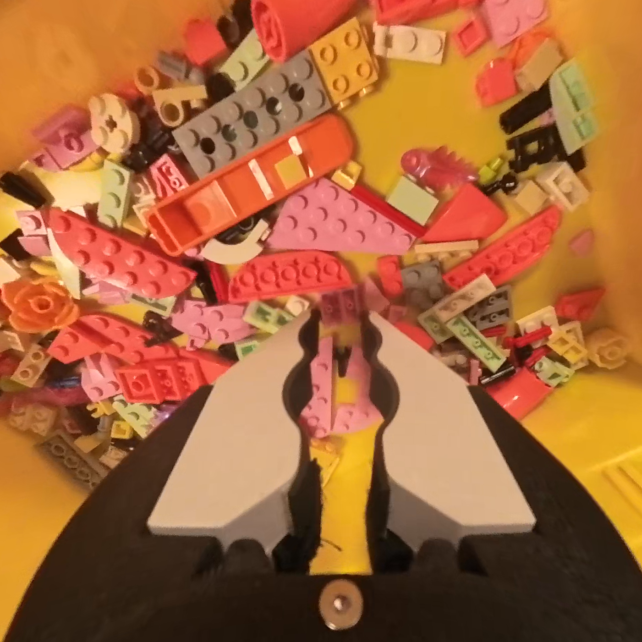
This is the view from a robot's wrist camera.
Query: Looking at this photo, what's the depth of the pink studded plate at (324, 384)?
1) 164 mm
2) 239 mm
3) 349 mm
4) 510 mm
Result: 1) 164 mm
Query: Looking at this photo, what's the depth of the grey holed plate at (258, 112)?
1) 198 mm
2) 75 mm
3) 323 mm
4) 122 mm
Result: 4) 122 mm
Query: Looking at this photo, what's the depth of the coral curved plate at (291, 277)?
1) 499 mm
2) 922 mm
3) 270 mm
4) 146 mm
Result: 4) 146 mm
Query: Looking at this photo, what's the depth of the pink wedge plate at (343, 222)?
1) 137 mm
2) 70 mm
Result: 1) 137 mm
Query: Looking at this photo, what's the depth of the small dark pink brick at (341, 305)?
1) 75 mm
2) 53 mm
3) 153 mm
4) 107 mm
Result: 3) 153 mm
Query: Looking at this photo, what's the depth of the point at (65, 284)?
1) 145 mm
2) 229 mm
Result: 1) 145 mm
